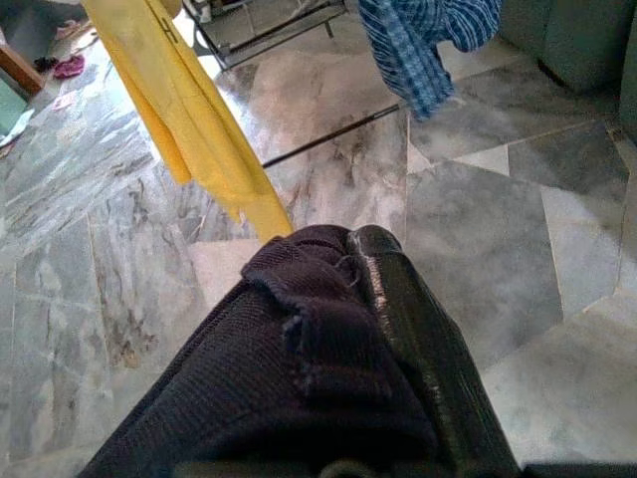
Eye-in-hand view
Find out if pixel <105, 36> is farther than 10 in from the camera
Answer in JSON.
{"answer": true}
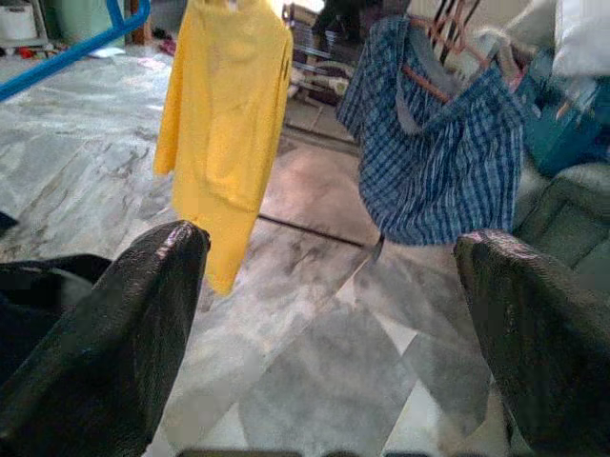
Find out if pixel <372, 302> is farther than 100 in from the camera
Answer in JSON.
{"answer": false}
